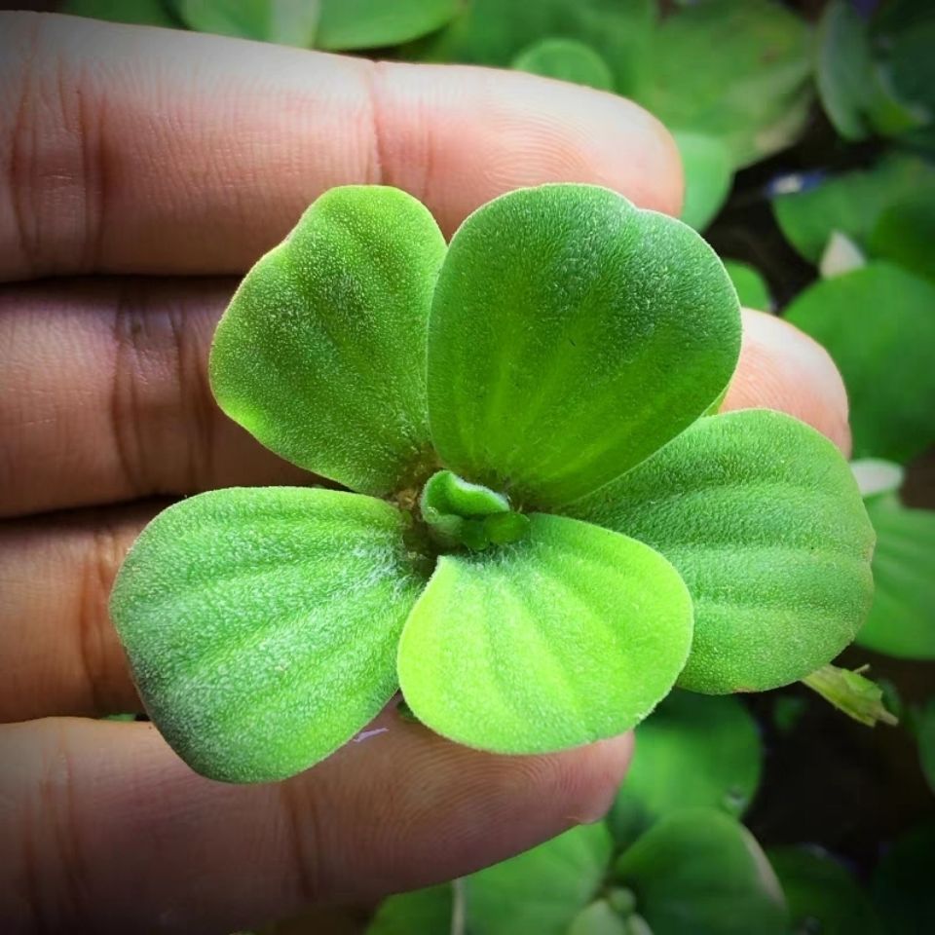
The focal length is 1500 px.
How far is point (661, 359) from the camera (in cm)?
11.7
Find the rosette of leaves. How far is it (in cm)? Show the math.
Pixel: (485, 495)
Opposite edges: (117, 582), (812, 430)
Size in pixels = sqrt((812 - 117)**2 + (582 - 430)**2) = 711 px
Actual size ~ 5.6 cm
Distance = focal length * actual size / size in pixels = 1500 * 5.6 / 711 = 11.8 cm
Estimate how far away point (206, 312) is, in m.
0.158
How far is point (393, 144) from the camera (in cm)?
15.3
